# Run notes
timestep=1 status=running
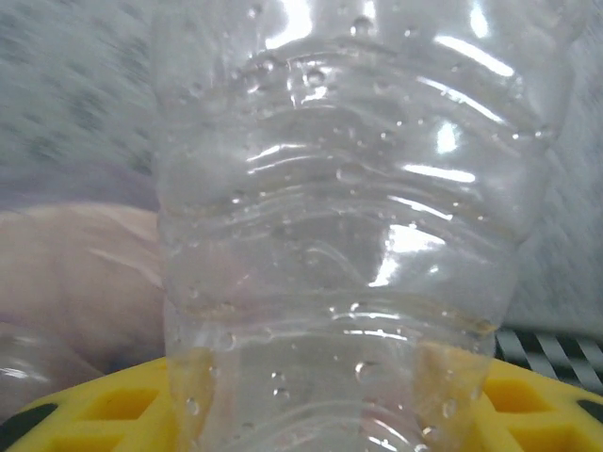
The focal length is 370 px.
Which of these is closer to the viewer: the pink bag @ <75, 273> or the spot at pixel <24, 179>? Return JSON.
{"result": "spot at pixel <24, 179>"}
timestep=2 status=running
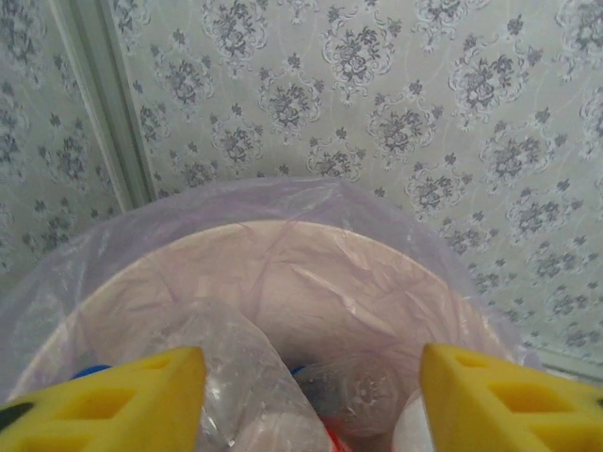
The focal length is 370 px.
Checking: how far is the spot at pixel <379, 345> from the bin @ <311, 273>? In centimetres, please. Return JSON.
{"result_cm": 8.5}
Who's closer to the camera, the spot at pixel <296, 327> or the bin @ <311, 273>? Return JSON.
{"result": "bin @ <311, 273>"}
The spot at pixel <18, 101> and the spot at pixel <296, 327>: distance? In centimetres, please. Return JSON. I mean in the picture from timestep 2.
{"result_cm": 31.1}
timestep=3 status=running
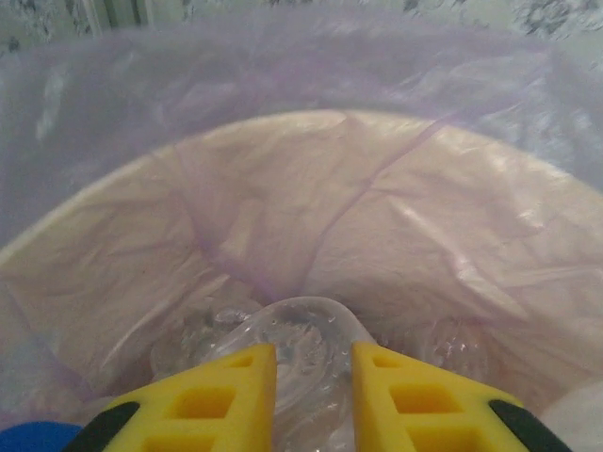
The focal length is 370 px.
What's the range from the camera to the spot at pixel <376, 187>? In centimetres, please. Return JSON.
{"result_cm": 16.1}
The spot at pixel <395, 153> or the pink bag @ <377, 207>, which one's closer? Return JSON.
{"result": "spot at pixel <395, 153>"}
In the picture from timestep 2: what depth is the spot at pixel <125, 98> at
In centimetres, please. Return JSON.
{"result_cm": 41.1}
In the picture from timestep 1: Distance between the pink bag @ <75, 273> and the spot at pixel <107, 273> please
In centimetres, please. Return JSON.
{"result_cm": 2.5}
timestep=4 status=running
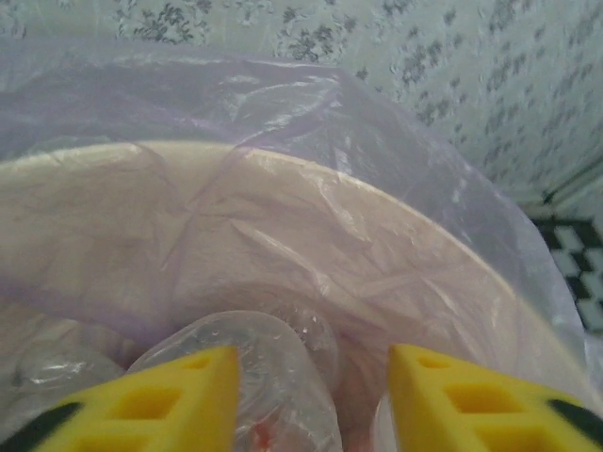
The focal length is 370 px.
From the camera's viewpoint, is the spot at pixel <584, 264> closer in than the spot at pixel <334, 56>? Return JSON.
{"result": false}
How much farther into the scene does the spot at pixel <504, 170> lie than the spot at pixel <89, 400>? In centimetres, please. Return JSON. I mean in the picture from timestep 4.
{"result_cm": 54.3}
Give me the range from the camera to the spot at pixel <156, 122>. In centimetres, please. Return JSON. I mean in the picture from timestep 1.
{"result_cm": 42.3}
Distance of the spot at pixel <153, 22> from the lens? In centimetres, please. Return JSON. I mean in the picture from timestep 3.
{"result_cm": 33.5}
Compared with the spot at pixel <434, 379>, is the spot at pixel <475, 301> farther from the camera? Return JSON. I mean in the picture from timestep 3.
{"result": true}
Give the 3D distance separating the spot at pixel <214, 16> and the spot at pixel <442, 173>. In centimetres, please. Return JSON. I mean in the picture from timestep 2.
{"result_cm": 27.4}
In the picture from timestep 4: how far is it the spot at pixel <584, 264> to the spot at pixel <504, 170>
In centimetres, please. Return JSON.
{"result_cm": 18.6}
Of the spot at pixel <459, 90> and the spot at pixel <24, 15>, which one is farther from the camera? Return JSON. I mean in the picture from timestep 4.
{"result": "spot at pixel <459, 90>"}
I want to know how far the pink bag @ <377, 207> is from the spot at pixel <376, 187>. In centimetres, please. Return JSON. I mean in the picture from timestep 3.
{"result_cm": 1.5}
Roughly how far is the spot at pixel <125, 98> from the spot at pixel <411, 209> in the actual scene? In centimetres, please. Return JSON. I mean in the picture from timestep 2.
{"result_cm": 35.1}
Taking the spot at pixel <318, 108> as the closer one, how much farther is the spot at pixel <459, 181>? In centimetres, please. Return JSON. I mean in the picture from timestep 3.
{"result_cm": 2.8}
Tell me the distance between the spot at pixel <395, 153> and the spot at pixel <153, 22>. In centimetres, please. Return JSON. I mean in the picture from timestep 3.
{"result_cm": 30.4}
